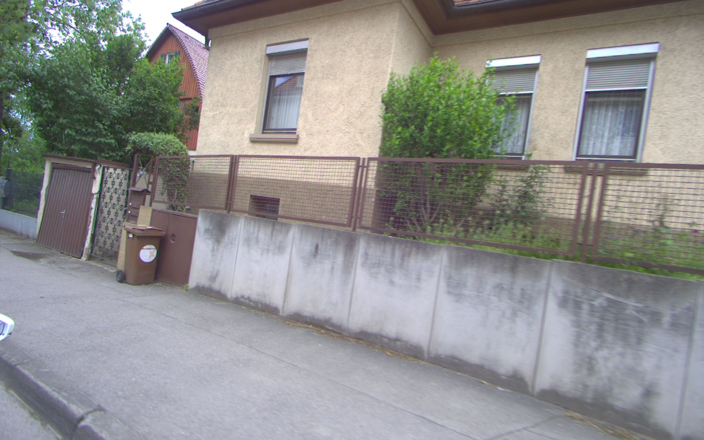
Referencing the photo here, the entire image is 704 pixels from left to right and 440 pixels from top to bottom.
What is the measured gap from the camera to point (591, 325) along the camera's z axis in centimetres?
307

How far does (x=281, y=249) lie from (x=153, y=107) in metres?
8.62

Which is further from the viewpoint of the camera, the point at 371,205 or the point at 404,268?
the point at 371,205

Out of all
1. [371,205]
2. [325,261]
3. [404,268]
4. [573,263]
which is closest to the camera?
[573,263]

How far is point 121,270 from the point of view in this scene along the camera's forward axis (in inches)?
268

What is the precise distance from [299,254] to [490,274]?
2.35 m

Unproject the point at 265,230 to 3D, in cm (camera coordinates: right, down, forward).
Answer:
(-122, 1, 501)

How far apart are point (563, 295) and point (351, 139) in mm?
3885

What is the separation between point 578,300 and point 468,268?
96 centimetres

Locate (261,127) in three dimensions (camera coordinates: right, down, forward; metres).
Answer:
(-1.84, -1.96, 7.19)

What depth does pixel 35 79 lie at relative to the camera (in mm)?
8138

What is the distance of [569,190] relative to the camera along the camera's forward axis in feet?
18.3

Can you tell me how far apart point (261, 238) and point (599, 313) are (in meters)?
3.93

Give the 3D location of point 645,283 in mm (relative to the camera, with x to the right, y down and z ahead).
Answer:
(2362, 420, 2925)

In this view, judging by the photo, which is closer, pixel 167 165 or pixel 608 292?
pixel 608 292

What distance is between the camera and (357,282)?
4.22m

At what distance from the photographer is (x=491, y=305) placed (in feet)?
11.5

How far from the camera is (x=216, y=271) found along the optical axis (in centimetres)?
544

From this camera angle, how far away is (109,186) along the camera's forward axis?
775 cm

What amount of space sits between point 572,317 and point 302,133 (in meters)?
4.97

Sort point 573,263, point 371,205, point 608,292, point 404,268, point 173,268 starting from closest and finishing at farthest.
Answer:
point 608,292, point 573,263, point 404,268, point 371,205, point 173,268

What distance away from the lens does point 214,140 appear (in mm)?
7692

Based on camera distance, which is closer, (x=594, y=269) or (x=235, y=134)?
(x=594, y=269)
